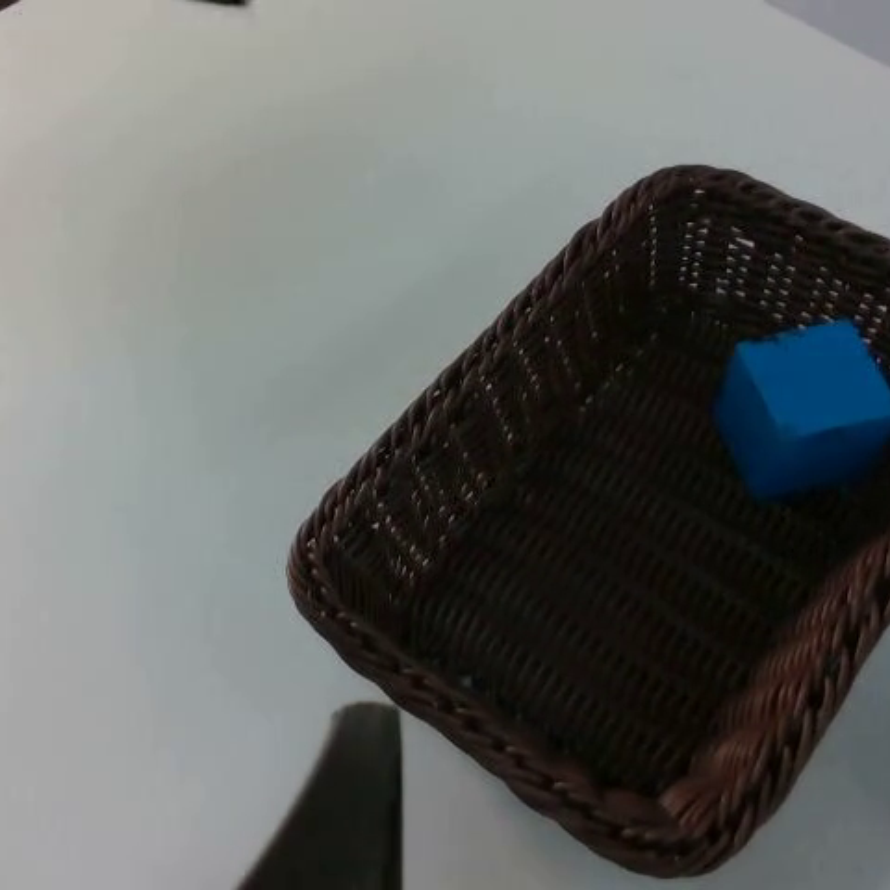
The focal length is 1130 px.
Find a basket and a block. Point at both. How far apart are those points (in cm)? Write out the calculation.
Basket: pixel (416, 466), depth ≈ 46.1 cm
Block: pixel (805, 406), depth ≈ 45.3 cm
Difference across the image ≈ 15.6 cm
Depth difference = 46.1 − 45.3 = 0.8 cm
Total distance = √(difference across the image² + depth difference²) = √(15.6² + 0.8²) = 15.6 cm
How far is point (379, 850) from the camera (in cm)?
8.5
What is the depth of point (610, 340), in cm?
53.7
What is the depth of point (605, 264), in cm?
51.2
